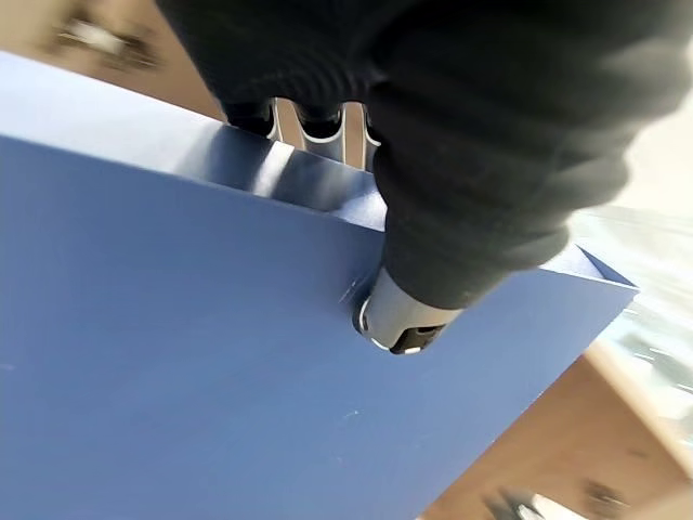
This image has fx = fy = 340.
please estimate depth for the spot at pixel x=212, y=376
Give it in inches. 4.6 in.
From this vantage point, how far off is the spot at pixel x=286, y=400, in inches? 5.3 in.
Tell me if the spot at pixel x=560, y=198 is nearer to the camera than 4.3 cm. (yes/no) No.
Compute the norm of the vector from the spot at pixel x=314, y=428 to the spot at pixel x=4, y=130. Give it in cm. 13.8 cm.
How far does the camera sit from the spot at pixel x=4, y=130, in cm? 6.4 cm.
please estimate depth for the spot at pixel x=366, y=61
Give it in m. 0.056 m.
